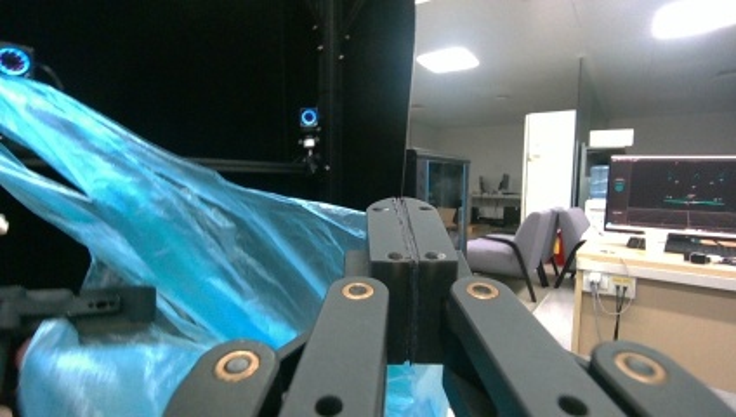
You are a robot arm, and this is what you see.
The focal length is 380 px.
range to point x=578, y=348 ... 1.55 metres
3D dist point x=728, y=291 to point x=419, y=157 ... 1.15 metres
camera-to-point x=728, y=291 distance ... 1.25 metres
